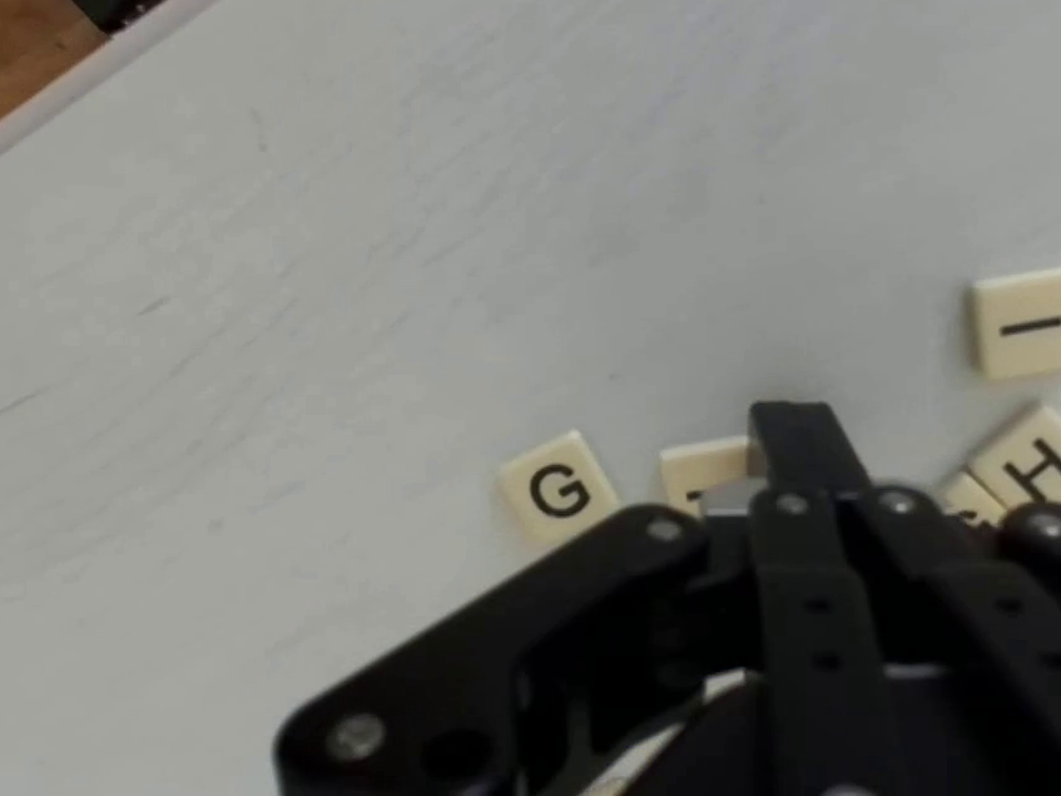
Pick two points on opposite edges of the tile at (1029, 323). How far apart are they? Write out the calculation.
Physical span ≈ 1.9 cm
Opposite edges: (1022, 275), (1038, 373)
Span in pixels = √((1038 - 1022)² + (373 - 275)²) = 99 px
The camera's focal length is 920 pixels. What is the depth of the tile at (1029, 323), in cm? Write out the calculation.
Distance = focal length · physical span / span in pixels = 920 · 1.9 / 99 = 17.7 cm
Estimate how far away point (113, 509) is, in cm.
18.9
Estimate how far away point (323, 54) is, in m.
0.158
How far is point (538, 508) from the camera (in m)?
0.183
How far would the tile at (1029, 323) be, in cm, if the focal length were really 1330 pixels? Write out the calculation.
Distance = focal length · physical span / span in pixels = 1330 · 1.9 / 99 = 25.5 cm
